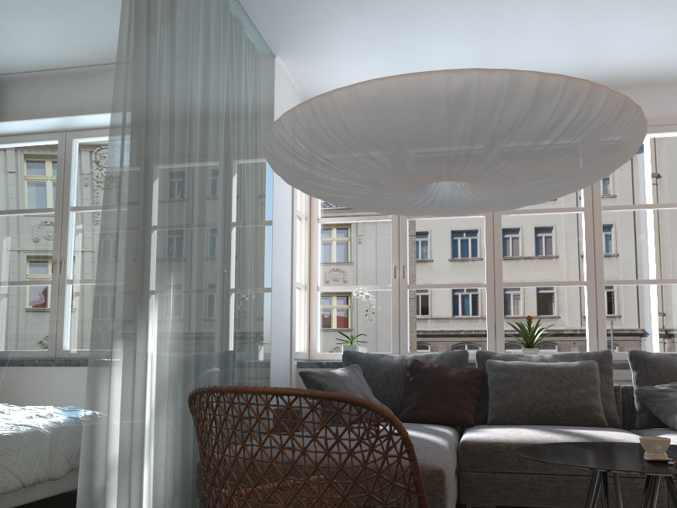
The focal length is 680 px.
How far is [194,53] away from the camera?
324 centimetres

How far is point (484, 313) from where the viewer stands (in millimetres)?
59334

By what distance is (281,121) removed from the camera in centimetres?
241

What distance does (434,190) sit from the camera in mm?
2848

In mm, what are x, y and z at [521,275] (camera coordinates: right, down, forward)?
(15571, 1864, 58368)

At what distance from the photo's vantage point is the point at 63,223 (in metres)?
2.16

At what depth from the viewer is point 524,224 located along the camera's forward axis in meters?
58.9

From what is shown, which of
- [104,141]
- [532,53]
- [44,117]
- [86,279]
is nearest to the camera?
[44,117]

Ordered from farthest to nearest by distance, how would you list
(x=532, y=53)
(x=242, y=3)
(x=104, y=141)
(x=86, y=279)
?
(x=532, y=53) > (x=242, y=3) > (x=104, y=141) > (x=86, y=279)

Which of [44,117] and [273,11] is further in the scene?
[273,11]

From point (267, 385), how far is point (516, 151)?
7.87ft

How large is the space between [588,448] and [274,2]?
9.35ft

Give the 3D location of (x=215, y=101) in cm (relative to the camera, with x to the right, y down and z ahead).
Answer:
(-62, -76, 348)

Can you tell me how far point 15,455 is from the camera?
1.88 metres

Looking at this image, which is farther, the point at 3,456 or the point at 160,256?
the point at 160,256

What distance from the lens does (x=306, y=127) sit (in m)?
2.35

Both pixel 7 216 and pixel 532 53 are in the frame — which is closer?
pixel 7 216

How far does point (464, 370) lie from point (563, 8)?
85.3 inches

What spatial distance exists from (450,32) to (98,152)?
8.48 ft

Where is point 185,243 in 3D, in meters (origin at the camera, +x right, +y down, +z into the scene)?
(-0.68, -0.05, 3.05)

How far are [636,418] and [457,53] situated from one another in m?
2.52

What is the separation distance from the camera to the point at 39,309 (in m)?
2.02

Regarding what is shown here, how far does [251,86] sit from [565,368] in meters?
2.48
